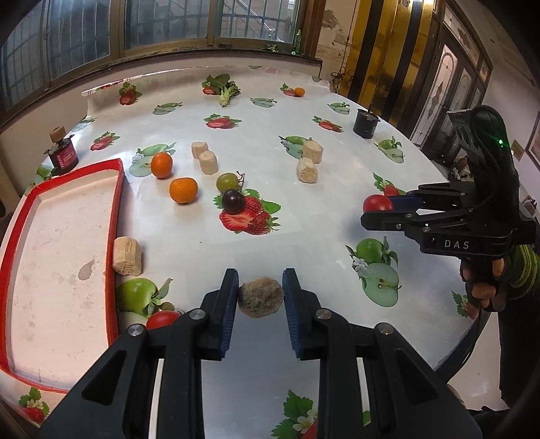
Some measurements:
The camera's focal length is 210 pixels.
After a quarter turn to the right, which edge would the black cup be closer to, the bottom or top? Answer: Bottom
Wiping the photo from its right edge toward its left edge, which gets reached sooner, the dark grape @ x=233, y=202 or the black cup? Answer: The black cup
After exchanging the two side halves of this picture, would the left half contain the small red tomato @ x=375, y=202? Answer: Yes
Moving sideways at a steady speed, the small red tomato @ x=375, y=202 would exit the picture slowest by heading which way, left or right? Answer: Left
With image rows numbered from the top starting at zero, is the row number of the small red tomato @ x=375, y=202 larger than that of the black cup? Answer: Yes
